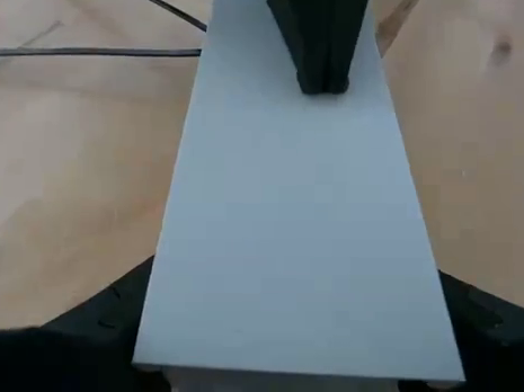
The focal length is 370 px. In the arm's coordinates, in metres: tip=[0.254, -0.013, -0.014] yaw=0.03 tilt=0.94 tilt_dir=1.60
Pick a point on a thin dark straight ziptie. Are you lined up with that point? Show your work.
Thin dark straight ziptie: pixel (40, 53)
Where the gripper would land if it went straight down: (278, 255)
Error right in the picture ≈ -0.114 m
Error up in the picture ≈ 0.116 m
Picture right, in the arm's axes = (cos(yaw), sin(yaw)) = (cos(0.03), sin(0.03)) = (1.000, 0.030)
Picture up, in the arm's axes = (-sin(yaw), cos(yaw)) = (-0.030, 1.000)
Move = error right * picture right + error up * picture up = -0.114 * (1.000, 0.030) + 0.116 * (-0.030, 1.000) = (-0.117, 0.113) m
Target = tip + move = (0.254, -0.013) + (-0.117, 0.113) = (0.137, 0.100) m
Distance to move = sqrt((-0.117)^2 + 0.113^2) = 0.163 m
Lined up (within 0.02 m)? 0.163 >= 0.02, so no
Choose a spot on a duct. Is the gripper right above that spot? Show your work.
Duct: pixel (293, 223)
Where the gripper would land if it went straight down: (278, 255)
Error right in the picture ≈ 0.001 m
Error up in the picture ≈ -0.007 m, after correcting for the viewing angle (in raw pixels, the point is above the landing spot)
Picture right, in the arm's axes = (cos(yaw), sin(yaw)) = (cos(0.03), sin(0.03)) = (1.000, 0.030)
Picture up, in the arm's axes = (-sin(yaw), cos(yaw)) = (-0.030, 1.000)
Move = error right * picture right + error up * picture up = 0.001 * (1.000, 0.030) + (-0.007) * (-0.030, 1.000) = (0.001, -0.007) m
Target = tip + move = (0.254, -0.013) + (0.001, -0.007) = (0.255, -0.020) m
Distance to move = sqrt(0.001^2 + (-0.007)^2) = 0.007 m
Lined up (within 0.02 m)? 0.007 < 0.02, so yes
